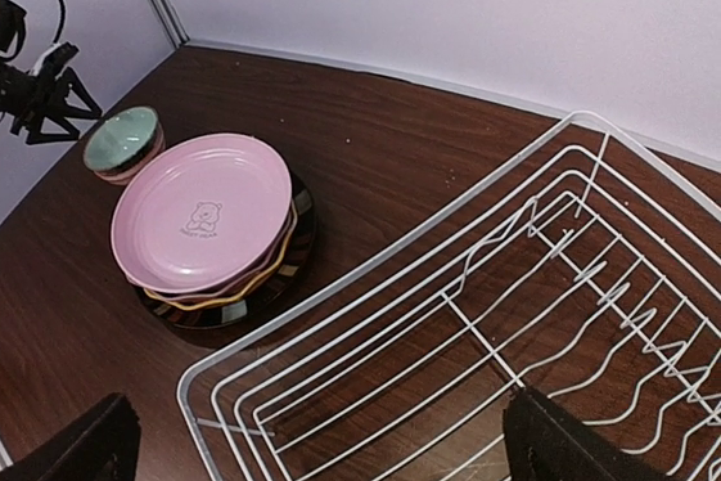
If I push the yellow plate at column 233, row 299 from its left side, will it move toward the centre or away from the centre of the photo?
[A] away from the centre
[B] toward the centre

B

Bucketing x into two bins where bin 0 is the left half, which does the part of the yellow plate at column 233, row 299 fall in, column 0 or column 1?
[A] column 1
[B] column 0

B

